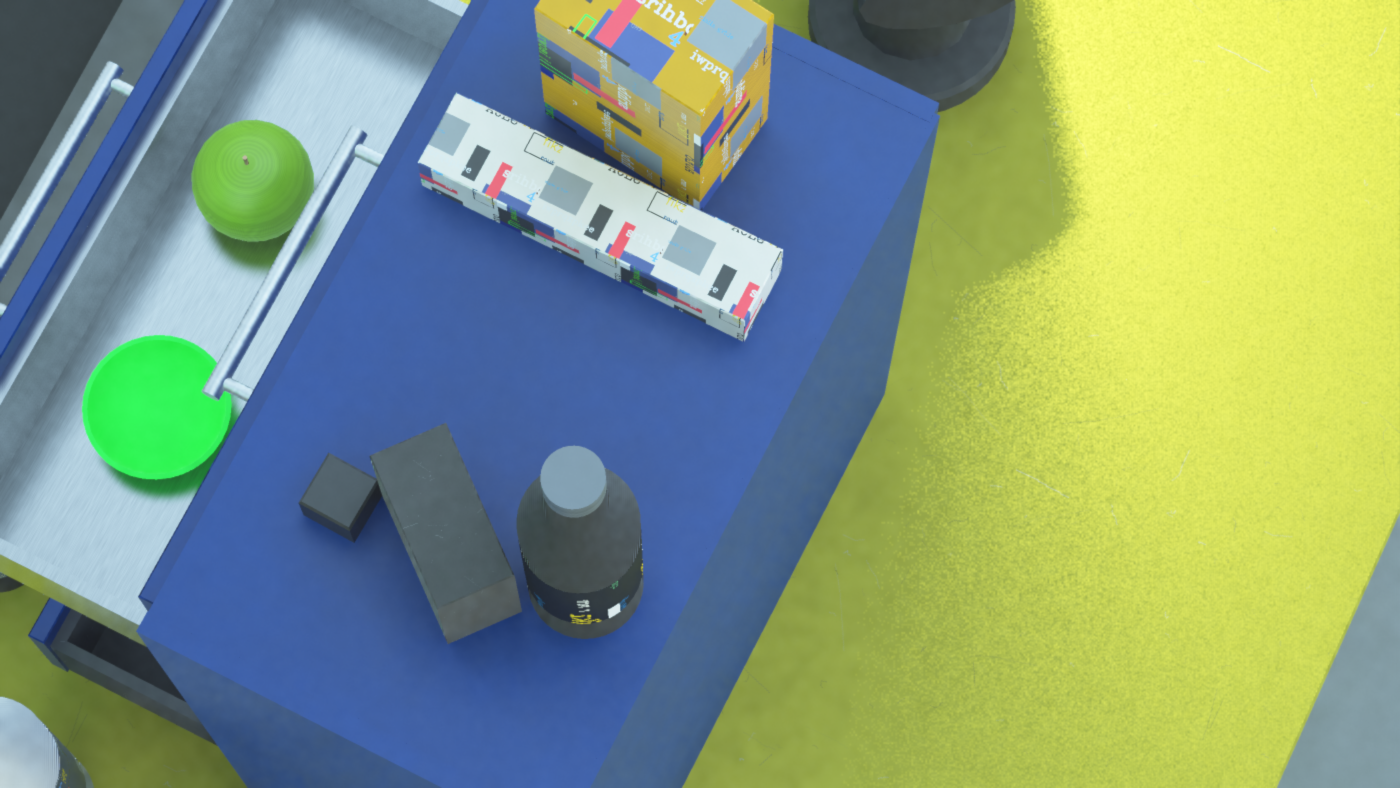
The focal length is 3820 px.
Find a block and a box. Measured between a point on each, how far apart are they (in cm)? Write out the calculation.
Block: pixel (341, 497), depth: about 195.1 cm
Box: pixel (447, 533), depth: about 188.5 cm
Difference in the image plane: about 6.1 cm
Depth difference = 195.1 - 188.5 = 6.6 cm
Total distance = sqrt(difference in the image plane^2 + depth difference^2) = sqrt(6.1^2 + 6.6^2) = 9.0 cm
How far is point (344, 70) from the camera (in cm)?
228.1
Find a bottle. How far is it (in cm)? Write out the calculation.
Location: (581, 545)
Opposite edges: (520, 546), (641, 538)
Size in the image = sqrt((641 - 520)^2 + (546 - 538)^2) = 121 px
Actual size: about 5.8 cm
Distance from the camera = focal length * actual size / size in the image = 3820 * 5.8 / 121 = 183.1 cm
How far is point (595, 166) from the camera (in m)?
1.988
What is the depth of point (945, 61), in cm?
262.6
